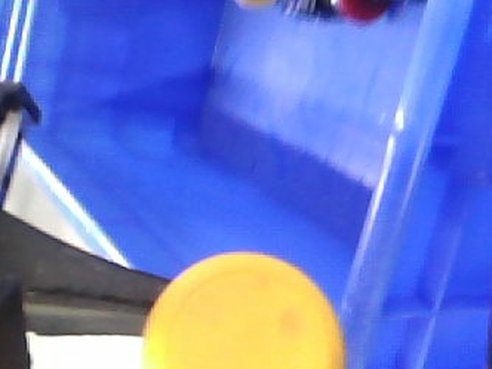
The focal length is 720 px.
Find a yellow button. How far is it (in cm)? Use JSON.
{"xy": [242, 354], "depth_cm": 14.0}
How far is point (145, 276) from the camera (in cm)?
18.0
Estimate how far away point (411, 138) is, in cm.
20.3
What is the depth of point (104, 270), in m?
0.181
